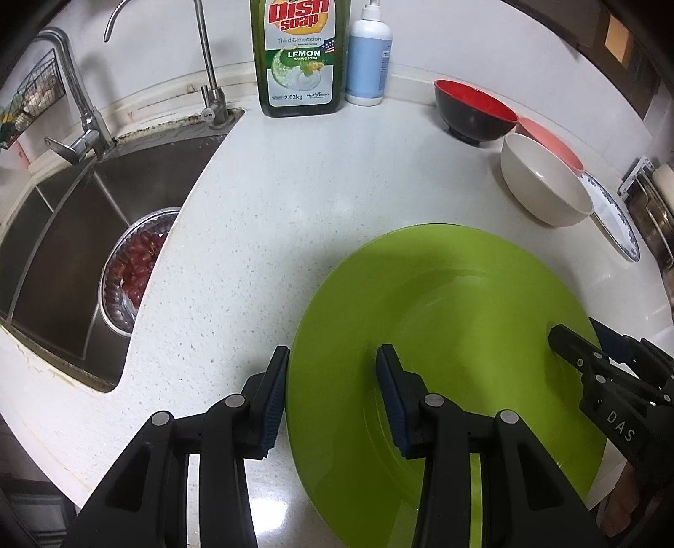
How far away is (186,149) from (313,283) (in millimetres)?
315

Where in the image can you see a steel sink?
(63,236)

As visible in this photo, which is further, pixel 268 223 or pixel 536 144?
pixel 536 144

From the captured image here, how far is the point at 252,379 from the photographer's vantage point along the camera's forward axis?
94 millimetres

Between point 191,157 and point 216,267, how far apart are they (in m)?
0.266

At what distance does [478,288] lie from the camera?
0.156 m

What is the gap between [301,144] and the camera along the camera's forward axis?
0.780ft

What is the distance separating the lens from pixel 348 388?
11.1 cm

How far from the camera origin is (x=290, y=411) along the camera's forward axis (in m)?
0.096

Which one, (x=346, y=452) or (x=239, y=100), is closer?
(x=346, y=452)

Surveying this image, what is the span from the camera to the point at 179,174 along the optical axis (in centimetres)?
33.5

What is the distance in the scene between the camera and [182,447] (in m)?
0.062

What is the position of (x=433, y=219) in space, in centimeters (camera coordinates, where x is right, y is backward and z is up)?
(8.0, -19.3, 5.4)

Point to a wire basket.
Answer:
(34, 97)

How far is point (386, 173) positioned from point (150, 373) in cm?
24.6

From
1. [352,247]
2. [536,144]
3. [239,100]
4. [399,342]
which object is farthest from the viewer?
[239,100]

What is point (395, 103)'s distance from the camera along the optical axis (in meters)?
0.312

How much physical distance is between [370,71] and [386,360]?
0.339 meters

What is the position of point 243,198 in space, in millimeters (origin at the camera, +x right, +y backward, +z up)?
(-75, -196, 72)
